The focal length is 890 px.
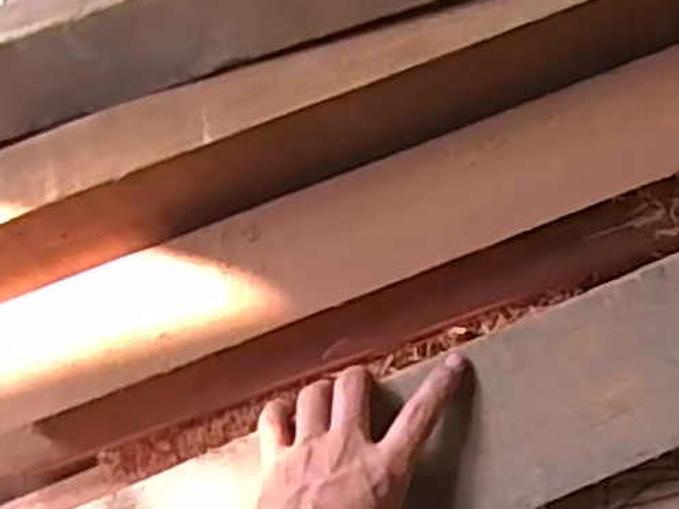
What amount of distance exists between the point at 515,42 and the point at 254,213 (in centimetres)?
26.4

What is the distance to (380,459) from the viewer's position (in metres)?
0.513

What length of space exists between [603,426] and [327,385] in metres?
0.174

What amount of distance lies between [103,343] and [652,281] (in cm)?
49.3

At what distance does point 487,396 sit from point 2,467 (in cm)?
52.9

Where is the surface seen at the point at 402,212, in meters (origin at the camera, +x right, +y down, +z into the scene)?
(0.056, -0.037, 0.772)

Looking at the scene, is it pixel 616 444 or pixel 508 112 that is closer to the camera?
pixel 616 444

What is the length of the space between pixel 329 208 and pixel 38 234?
24.1 cm

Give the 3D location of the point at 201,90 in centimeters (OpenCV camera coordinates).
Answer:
(-11.5, -13.9, 77.1)

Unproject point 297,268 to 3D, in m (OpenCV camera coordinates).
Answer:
(-0.036, 0.012, 0.787)

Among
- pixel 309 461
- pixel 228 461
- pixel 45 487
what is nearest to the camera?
pixel 309 461

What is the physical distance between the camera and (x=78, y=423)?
86.0 cm

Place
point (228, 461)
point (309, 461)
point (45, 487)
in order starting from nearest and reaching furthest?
1. point (309, 461)
2. point (228, 461)
3. point (45, 487)

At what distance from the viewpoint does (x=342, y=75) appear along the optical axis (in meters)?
0.738

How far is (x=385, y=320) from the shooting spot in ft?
2.745

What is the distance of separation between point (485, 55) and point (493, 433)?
332mm

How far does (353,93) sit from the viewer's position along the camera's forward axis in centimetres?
73.1

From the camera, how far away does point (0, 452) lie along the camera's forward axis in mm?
844

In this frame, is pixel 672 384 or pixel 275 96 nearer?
pixel 672 384

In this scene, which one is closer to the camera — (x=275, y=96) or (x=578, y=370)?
(x=578, y=370)

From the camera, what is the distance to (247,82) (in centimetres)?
76.3

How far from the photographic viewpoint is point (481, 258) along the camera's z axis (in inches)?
32.57

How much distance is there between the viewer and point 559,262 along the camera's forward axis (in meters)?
0.820
